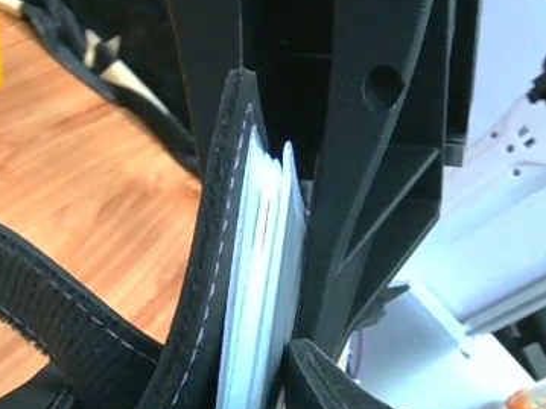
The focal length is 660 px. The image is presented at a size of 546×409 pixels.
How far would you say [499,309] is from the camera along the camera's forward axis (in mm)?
942

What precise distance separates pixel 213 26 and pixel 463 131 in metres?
0.084

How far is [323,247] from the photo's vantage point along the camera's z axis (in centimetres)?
15.3

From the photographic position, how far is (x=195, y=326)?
100 millimetres

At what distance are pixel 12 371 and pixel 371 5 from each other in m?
0.418

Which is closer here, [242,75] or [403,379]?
[242,75]

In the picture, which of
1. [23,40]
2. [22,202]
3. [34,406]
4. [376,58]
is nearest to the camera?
[34,406]

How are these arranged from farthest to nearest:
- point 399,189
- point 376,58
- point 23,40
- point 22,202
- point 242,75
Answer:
point 23,40 > point 22,202 > point 399,189 > point 376,58 > point 242,75

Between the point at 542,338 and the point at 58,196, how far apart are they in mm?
2168

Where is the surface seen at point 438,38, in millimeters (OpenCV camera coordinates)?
(37, -38, 159)

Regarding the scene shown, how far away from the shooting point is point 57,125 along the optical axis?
63.7cm

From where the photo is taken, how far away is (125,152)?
683 mm

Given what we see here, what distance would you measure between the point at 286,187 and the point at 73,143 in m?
0.548

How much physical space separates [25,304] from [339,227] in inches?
2.98

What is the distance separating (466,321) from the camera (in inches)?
38.39

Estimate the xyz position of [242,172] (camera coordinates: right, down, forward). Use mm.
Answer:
(-5, -5, 113)

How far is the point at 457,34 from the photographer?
183mm

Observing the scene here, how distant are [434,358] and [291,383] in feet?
2.636

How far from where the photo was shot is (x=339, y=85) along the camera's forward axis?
0.482 feet

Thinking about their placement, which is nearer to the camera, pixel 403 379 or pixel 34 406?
pixel 34 406

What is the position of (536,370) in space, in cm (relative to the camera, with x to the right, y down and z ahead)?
(96.8, 61.9, 248.7)

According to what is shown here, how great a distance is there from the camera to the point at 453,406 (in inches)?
33.27

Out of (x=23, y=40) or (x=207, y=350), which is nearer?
(x=207, y=350)
